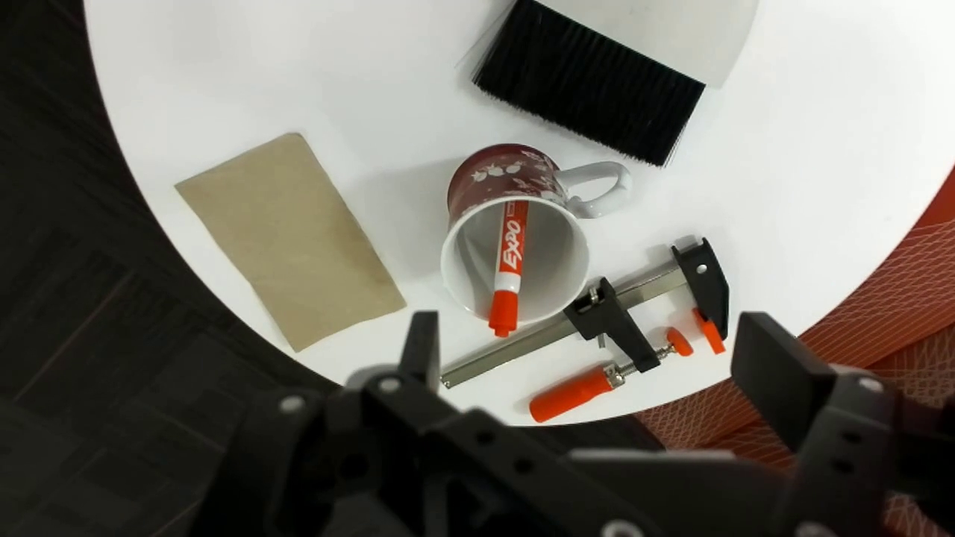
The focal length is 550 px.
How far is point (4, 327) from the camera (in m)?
1.321
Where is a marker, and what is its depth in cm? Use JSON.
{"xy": [502, 319], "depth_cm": 35.3}
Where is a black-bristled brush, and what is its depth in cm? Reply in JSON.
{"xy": [558, 69], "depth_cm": 34.3}
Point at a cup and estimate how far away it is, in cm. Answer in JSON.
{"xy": [509, 172], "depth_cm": 34.8}
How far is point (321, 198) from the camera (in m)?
0.400
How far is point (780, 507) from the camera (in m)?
0.074
